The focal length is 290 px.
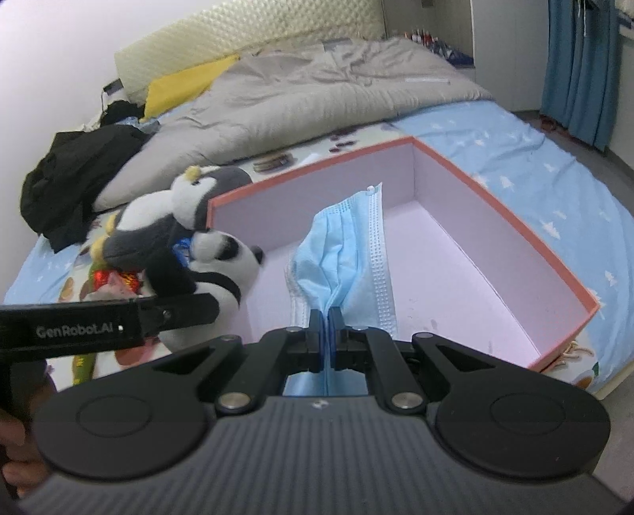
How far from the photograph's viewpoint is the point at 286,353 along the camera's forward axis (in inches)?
3.47

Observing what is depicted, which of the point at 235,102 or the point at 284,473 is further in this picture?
the point at 235,102

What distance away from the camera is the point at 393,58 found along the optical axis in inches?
37.49

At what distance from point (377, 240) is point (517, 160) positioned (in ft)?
1.734

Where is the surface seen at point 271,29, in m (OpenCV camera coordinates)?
(-0.291, -1.410, 1.411)

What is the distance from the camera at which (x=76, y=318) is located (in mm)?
84

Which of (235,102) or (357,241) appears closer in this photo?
(357,241)

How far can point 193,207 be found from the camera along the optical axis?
43.2 centimetres

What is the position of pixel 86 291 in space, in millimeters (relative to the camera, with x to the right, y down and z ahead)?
(-499, 80, 491)

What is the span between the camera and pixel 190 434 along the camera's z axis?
0.145ft

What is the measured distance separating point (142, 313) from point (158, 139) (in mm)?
964

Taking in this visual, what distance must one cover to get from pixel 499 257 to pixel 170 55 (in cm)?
206.8

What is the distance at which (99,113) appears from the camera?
148.7cm

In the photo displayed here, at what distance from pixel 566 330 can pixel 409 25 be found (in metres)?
2.105

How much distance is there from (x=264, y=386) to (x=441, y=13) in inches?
88.04

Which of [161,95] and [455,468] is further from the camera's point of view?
[161,95]

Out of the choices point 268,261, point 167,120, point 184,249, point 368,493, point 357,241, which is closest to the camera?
point 368,493

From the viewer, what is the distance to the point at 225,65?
144.4 cm

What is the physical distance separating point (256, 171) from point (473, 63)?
5.311ft

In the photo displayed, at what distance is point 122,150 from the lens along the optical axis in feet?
2.517

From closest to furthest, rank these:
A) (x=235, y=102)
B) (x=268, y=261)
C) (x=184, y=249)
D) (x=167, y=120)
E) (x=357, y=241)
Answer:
(x=357, y=241) < (x=184, y=249) < (x=268, y=261) < (x=235, y=102) < (x=167, y=120)

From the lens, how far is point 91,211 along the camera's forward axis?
0.678 meters

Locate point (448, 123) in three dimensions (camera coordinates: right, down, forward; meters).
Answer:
(0.325, -0.330, 0.625)
